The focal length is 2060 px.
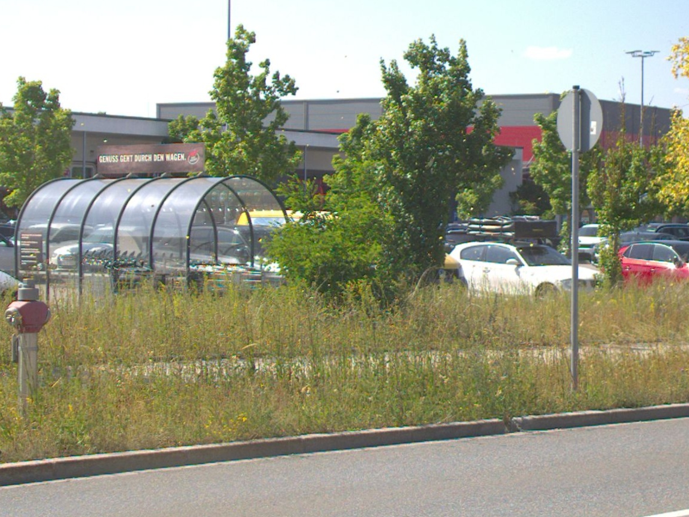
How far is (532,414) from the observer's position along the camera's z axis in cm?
1607

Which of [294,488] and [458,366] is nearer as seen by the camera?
[294,488]

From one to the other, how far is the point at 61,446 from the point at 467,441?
3.19m

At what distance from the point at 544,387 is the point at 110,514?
264 inches

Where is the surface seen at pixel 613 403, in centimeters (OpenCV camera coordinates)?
(220, 118, 1696)

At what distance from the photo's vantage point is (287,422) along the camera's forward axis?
14.2 m

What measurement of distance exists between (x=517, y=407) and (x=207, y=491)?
16.5 ft

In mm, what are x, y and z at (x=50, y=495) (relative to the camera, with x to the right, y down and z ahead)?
(-1633, 1303, 11467)

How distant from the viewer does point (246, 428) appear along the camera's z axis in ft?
45.3

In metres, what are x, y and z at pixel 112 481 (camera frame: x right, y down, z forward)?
(-1.36, 1.30, 12.13)

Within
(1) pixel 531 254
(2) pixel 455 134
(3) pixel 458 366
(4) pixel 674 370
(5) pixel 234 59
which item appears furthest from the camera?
(5) pixel 234 59

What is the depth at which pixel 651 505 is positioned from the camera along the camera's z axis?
11086 mm

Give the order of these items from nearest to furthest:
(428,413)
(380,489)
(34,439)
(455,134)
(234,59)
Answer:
(380,489)
(34,439)
(428,413)
(455,134)
(234,59)

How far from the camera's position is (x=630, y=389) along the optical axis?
1728 centimetres

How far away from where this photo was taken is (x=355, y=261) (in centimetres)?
2509

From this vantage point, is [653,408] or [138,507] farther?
[653,408]

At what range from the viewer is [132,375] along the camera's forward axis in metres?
15.2

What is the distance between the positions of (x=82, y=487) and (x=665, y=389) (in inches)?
290

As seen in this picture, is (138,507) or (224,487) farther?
(224,487)

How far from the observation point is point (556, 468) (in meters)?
12.9

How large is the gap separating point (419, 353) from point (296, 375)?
120cm

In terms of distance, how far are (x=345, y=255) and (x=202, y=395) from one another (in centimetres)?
1012

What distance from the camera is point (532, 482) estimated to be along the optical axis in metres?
12.1
